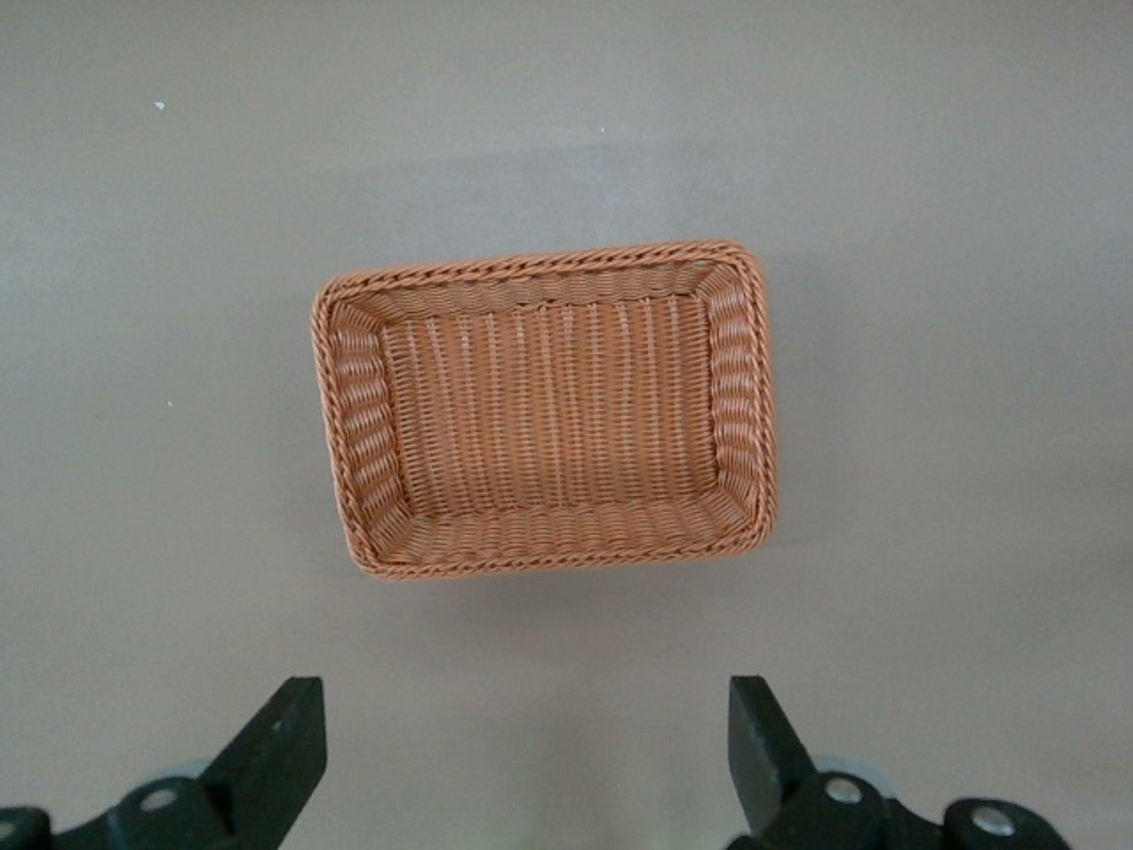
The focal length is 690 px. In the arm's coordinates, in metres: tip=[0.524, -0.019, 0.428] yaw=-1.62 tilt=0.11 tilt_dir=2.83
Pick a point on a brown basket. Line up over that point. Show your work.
Brown basket: pixel (553, 408)
Where the gripper would land: (574, 407)
Error right in the picture ≈ -0.019 m
Error up in the picture ≈ 0.000 m
Picture right, in the arm's axes = (cos(yaw), sin(yaw)) = (cos(-1.62), sin(-1.62)) = (-0.049, -0.999)
Picture up, in the arm's axes = (-sin(yaw), cos(yaw)) = (0.999, -0.049)
Move = error right × picture right + error up × picture up = -0.019 × (-0.049, -0.999) + 0.000 × (0.999, -0.049) = (0.001, 0.019) m
Target = tip + move = (0.524, -0.019) + (0.001, 0.019) = (0.525, 0.000) m
Length of the move = √(0.001² + 0.019²) = 0.019 m
Lined up to begin with (within 0.02 m)? 0.019 < 0.02, so yes
